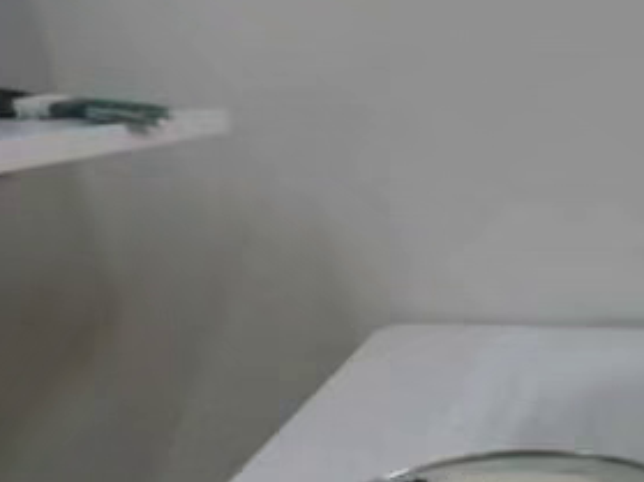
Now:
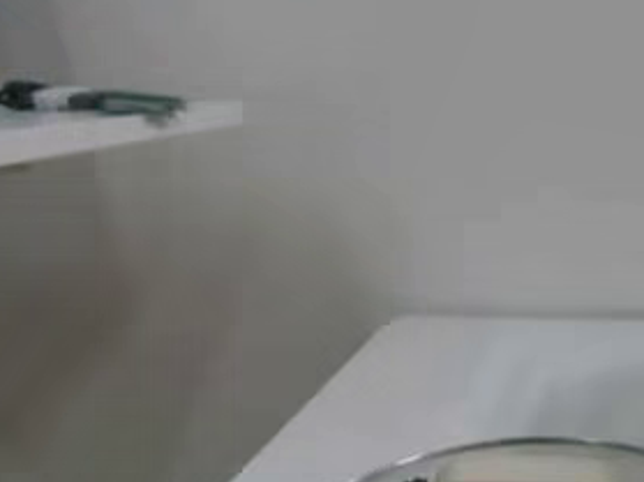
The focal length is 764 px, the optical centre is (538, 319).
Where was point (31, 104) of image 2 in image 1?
[11, 113]
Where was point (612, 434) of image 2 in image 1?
[603, 446]
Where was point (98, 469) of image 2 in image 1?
[81, 480]
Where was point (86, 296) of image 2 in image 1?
[69, 305]
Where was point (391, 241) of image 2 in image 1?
[379, 249]
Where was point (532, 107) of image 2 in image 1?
[520, 114]
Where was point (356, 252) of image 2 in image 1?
[344, 260]
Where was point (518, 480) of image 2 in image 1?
out of view
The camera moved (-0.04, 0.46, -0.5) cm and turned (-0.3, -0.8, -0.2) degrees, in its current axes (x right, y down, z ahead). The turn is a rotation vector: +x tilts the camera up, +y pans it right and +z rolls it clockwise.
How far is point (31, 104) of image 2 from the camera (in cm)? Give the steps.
Match in image 1: (11, 113)
Lens distortion: too large to triangulate
Estimated depth ≈ 59.3 cm
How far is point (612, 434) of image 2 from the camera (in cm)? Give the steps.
Match in image 1: (603, 446)
Lens distortion: small
With the camera's turn undone = (603, 446) rotated by (0.3, 0.8, 0.2) degrees = (613, 442)
Parallax in y = 442 - 434 = 8 px, too small to triangulate
Estimated depth ≈ 50.7 cm
